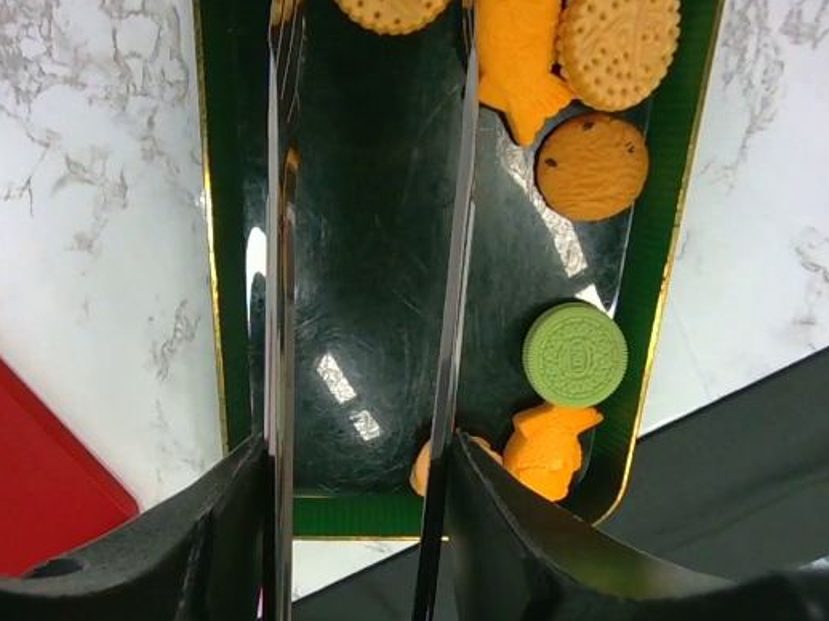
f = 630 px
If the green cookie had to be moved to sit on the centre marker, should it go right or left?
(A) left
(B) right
(A) left
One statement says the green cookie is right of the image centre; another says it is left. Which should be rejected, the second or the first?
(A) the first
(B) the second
(B) the second
